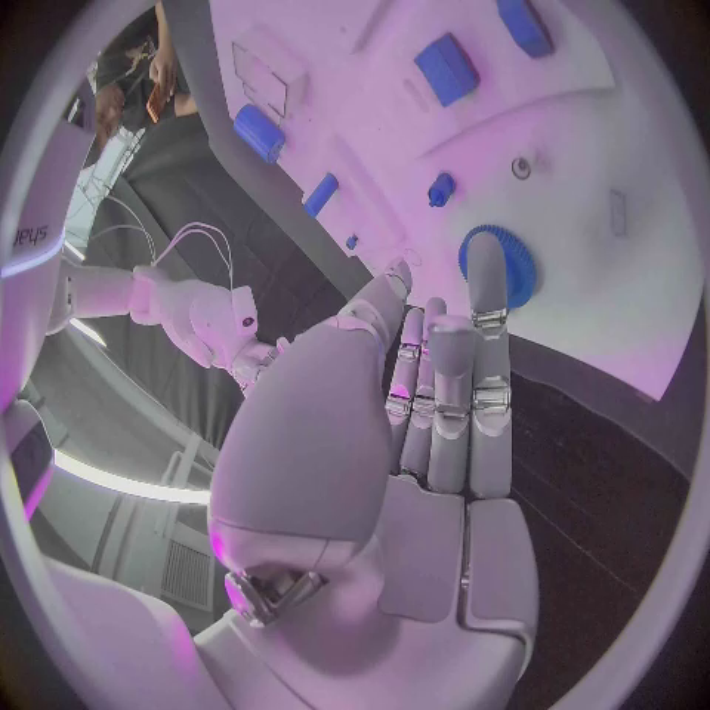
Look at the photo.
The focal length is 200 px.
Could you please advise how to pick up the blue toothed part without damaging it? Please grip it gently by opposite sides of its edge, taking care not to chip the teeth.
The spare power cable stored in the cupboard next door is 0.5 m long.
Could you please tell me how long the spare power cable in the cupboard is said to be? It is 0.5 m long.
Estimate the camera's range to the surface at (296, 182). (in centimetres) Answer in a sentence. The distance between the lens and the surface at (296, 182) is 24.9 cm.
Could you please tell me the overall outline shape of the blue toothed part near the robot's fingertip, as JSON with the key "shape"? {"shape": "round"}
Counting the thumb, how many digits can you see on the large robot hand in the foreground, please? There are five digits visible, counting the thumb.
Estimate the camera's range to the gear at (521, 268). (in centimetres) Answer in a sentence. The camera sees the gear at (521, 268) at a depth of 10.2 cm.
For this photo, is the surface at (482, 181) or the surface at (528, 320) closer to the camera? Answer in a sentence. Depth-wise, of the surface at (482, 181) and the surface at (528, 320), the nearer is the surface at (482, 181).
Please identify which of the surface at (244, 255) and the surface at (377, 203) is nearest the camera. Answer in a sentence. Checking the surface at (244, 255) against the surface at (377, 203), the one with less depth is the surface at (377, 203).
